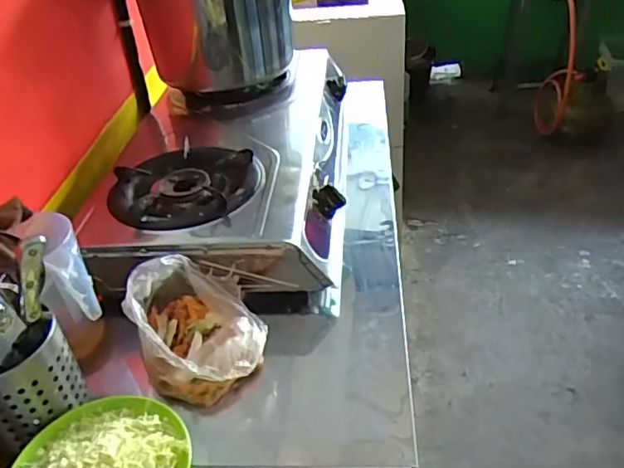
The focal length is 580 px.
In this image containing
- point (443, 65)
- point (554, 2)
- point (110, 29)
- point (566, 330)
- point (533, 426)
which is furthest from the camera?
point (443, 65)

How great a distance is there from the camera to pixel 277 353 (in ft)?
2.71

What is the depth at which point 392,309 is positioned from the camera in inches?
29.93

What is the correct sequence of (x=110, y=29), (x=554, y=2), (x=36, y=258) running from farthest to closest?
(x=554, y=2)
(x=110, y=29)
(x=36, y=258)

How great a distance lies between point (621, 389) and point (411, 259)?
2.404 ft

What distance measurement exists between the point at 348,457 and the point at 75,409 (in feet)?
0.95

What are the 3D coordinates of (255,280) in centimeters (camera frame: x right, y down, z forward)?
(-7.5, 6.2, 76.1)

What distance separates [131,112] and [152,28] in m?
0.17

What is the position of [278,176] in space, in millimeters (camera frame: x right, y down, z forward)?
(-49, -84, 838)

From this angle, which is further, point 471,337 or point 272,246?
point 471,337

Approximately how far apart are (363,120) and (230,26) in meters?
0.60

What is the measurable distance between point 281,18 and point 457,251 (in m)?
1.22

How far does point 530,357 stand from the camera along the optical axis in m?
1.64

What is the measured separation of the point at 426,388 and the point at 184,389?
1066 millimetres

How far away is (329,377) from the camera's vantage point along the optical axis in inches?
26.80

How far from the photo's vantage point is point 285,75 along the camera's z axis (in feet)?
3.64

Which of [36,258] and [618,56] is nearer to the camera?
[36,258]

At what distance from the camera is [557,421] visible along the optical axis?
4.854ft

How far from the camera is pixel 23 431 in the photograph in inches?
23.18

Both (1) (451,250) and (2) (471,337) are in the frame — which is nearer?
(2) (471,337)

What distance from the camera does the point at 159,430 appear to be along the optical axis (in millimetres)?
578

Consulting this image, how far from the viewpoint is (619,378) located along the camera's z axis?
61.52 inches

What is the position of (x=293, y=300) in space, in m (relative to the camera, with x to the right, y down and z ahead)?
(-0.025, 0.091, 0.785)
